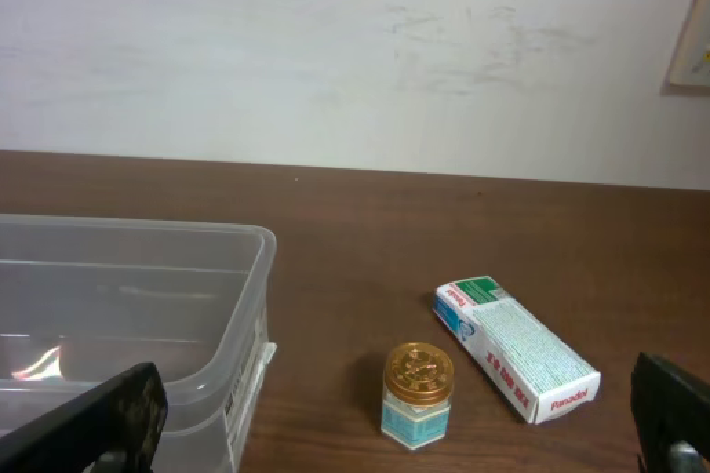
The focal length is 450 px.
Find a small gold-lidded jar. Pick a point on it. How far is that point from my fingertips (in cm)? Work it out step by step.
Where the fingertips would meet: at (378, 387), depth: about 9.5 cm
Small gold-lidded jar: at (418, 371), depth: about 25.0 cm
Ahead = object depth - fingertip depth = 25.0 - 9.5 = 15.5 cm
Right of the fingertips: about 2.2 cm
Down from the fingertips: about 4.8 cm
Total distance = sqrt(ahead^2 + right^2 + down^2) = sqrt(15.5^2 + 2.2^2 + 4.8^2) = 16.4 cm
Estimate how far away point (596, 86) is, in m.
0.555
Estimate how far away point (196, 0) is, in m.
0.525
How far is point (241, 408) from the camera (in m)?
0.248
